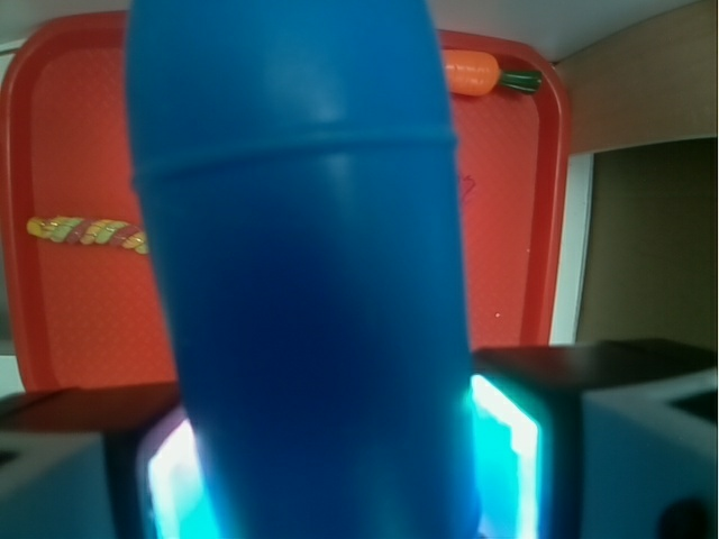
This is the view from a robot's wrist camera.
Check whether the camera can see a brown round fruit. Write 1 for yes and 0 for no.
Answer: 0
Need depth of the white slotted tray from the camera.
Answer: not in frame
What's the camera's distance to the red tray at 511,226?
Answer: 28.6 centimeters
